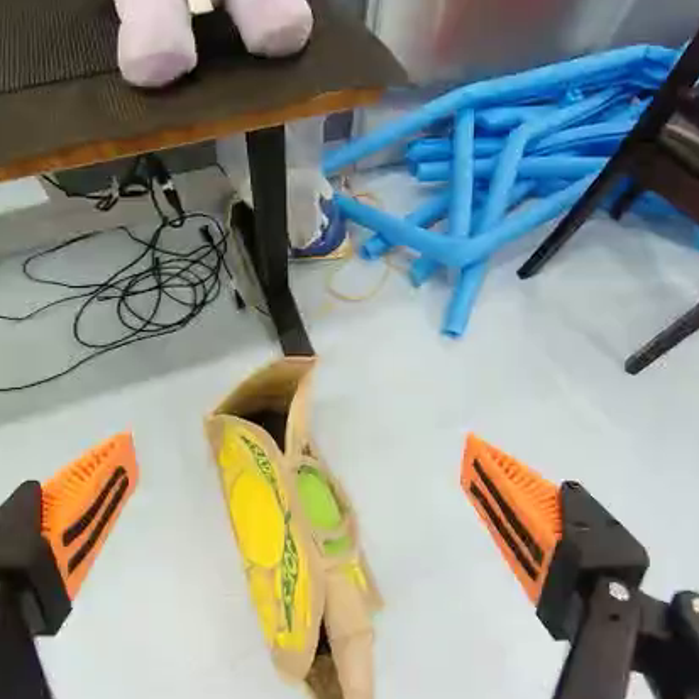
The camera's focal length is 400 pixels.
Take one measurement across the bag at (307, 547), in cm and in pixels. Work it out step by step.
Actual size ≈ 21.0 cm
Opposite edges: (244, 565), (357, 534)
Apparent size = sqrt((357 - 244)^2 + (565 - 534)^2) = 117 px
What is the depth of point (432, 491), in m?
0.85
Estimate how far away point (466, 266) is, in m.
1.02
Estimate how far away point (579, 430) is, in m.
0.92
